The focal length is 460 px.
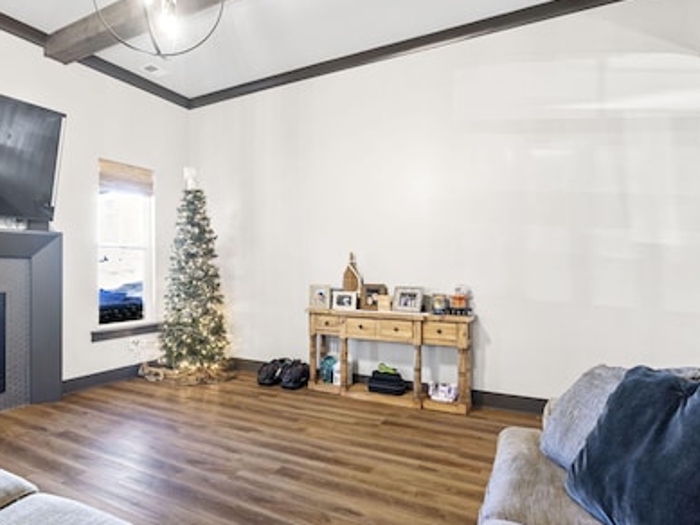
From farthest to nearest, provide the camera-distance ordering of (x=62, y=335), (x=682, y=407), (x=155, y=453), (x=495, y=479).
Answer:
(x=62, y=335)
(x=155, y=453)
(x=495, y=479)
(x=682, y=407)

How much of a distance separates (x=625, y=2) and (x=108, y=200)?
4527 mm

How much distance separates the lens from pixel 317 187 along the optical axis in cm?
463

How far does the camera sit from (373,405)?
390 centimetres

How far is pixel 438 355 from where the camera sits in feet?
13.7

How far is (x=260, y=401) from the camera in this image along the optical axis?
3.80 meters

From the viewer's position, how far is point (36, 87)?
3466 millimetres

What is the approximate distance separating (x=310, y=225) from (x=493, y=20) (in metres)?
2.28

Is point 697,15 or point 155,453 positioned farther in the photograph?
point 697,15

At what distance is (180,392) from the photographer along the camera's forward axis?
12.9 feet

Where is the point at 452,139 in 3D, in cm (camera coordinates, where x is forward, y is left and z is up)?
(417, -81, 105)

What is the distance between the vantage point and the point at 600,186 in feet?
12.4

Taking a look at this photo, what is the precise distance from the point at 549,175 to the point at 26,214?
4.16 m

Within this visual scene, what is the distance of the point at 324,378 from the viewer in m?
4.35

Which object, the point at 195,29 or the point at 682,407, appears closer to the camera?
the point at 682,407

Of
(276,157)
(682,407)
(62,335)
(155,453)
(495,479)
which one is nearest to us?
(682,407)

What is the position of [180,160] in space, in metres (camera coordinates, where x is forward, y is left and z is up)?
(5.07, 2.01, 1.19)

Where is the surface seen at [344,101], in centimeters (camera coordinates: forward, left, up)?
(453, 11, 155)

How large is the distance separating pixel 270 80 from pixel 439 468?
3.96 m

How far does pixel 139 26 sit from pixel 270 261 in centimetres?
248

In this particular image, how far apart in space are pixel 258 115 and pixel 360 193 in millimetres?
1478

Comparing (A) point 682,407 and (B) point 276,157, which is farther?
(B) point 276,157

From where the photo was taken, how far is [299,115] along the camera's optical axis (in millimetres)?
4693
